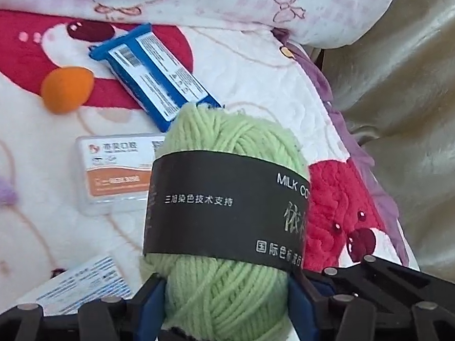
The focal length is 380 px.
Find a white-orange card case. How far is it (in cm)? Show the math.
Position in the image: (113, 175)
Edges: (119, 135), (123, 210)
Span in the image = √((123 - 119)² + (210 - 135)²) = 75 px
True span ≈ 6.0 cm
Distance from the camera = focal length · true span / span in the image = 380 · 6.0 / 75 = 30.4 cm
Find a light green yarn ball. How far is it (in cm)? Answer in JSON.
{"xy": [221, 165], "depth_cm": 14.1}
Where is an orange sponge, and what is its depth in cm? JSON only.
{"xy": [64, 89], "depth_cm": 28.9}
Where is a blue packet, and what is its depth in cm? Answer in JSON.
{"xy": [149, 78], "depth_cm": 34.8}
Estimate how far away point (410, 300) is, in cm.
16.8
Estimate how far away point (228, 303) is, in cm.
13.1
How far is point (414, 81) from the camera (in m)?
0.702
